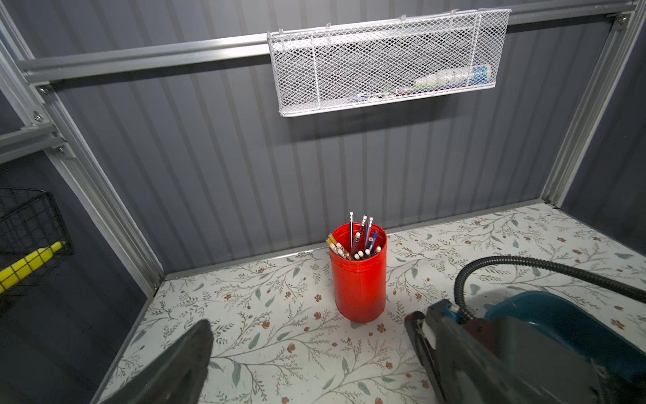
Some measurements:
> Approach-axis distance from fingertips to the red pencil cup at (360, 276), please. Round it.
0.23 meters.
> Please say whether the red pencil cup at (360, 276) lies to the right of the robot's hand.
Yes.
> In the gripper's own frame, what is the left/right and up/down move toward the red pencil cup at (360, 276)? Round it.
Right by 0.07 meters and down by 0.19 meters.
